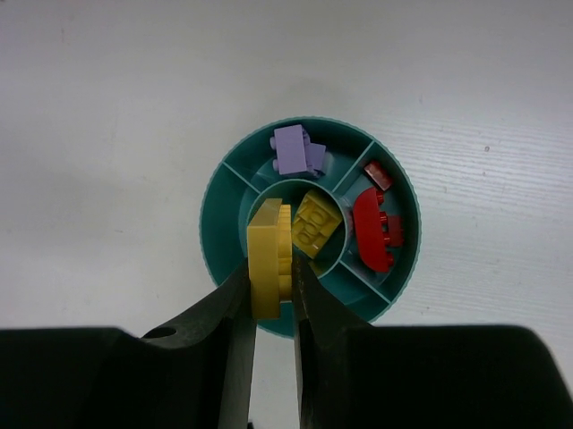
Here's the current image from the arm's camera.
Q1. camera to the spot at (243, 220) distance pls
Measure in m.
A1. 0.314 meters

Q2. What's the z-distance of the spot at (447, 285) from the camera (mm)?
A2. 302 millimeters

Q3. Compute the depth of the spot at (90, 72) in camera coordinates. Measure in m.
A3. 0.380 meters

